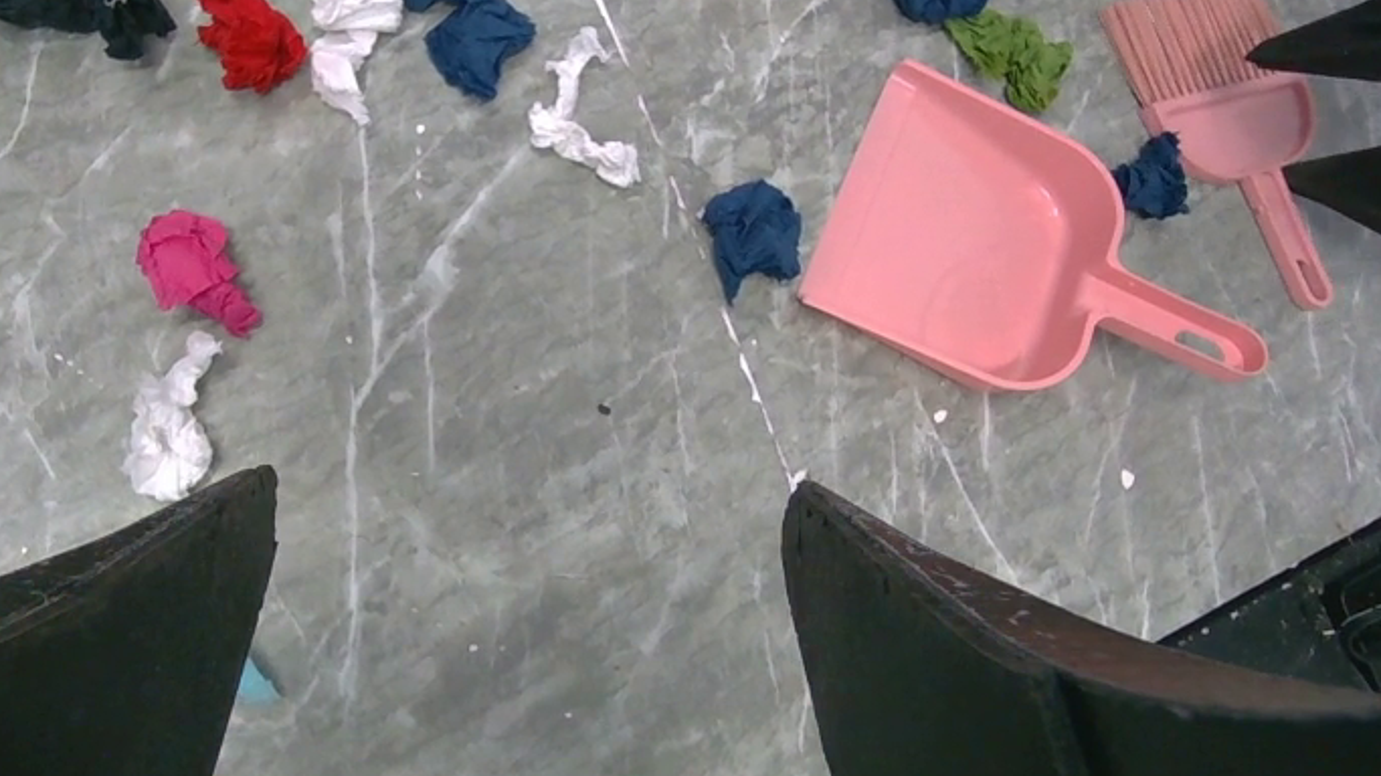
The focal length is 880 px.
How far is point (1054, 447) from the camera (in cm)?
41.0
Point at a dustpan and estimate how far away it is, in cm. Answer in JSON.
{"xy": [965, 265], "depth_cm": 41.7}
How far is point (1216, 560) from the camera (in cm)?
42.2
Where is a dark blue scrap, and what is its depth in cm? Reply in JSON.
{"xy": [484, 33], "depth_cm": 36.0}
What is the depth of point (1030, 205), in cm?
43.6
